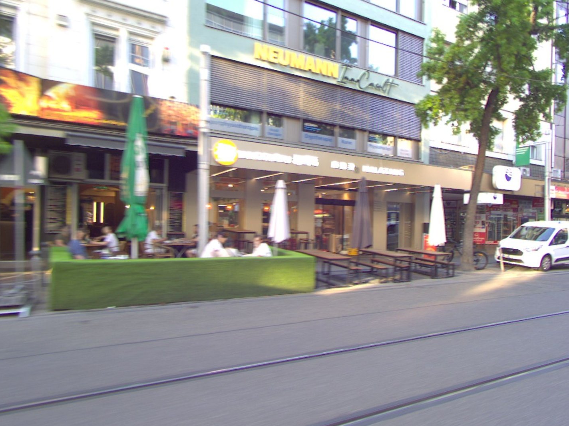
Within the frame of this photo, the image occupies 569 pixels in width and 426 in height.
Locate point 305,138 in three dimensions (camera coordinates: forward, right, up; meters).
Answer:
(15.71, 0.82, 2.84)

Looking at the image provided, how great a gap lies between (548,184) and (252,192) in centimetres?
1548

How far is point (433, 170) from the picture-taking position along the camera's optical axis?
620 inches

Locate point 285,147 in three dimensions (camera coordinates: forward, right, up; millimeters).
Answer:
(12348, 34, 1972)

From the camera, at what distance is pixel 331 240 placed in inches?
742

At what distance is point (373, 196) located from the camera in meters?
17.5

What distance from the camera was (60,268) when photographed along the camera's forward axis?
22.0ft

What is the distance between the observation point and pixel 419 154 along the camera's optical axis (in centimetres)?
1878

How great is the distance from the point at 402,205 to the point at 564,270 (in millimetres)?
6706

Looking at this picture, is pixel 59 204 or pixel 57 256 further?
pixel 59 204

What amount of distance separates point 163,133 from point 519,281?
10.5 meters

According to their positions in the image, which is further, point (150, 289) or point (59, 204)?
point (59, 204)

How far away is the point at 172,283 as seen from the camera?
771 centimetres

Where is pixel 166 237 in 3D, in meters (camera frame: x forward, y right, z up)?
(12.17, -3.69, -0.74)

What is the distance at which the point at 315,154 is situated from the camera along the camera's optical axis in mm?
12956

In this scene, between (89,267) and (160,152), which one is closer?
(89,267)

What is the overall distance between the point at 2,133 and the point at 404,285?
358 inches

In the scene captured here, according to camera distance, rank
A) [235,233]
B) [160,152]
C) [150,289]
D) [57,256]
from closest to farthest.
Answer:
[57,256] < [150,289] < [160,152] < [235,233]

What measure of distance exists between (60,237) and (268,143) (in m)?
6.27

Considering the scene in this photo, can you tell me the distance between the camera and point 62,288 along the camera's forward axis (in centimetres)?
675

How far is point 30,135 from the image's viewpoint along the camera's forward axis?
32.3ft

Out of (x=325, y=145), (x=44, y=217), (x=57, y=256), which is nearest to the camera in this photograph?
(x=57, y=256)

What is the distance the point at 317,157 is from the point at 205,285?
646 cm
